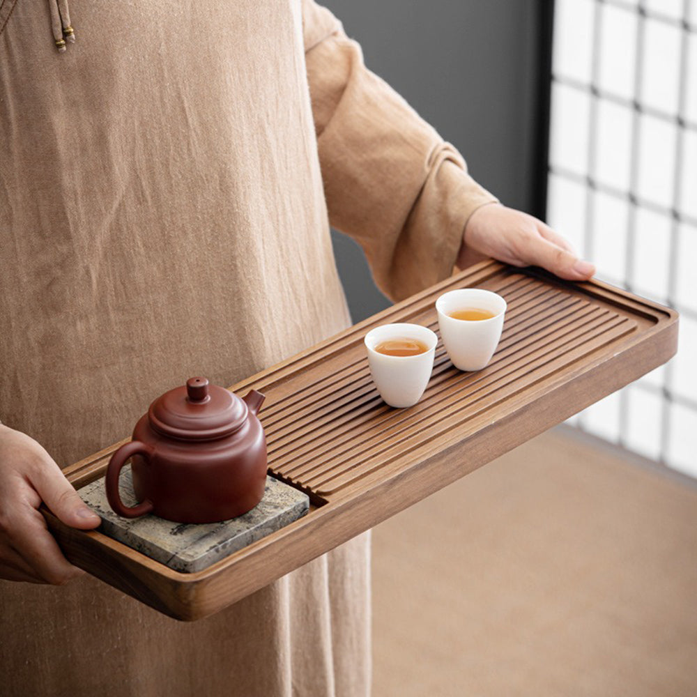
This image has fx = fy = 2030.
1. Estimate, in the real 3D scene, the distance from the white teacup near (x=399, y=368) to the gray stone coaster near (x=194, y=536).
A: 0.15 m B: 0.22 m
B
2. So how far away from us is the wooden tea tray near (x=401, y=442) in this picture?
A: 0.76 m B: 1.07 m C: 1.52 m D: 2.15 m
C
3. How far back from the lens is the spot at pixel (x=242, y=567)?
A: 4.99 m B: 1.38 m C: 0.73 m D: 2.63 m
B
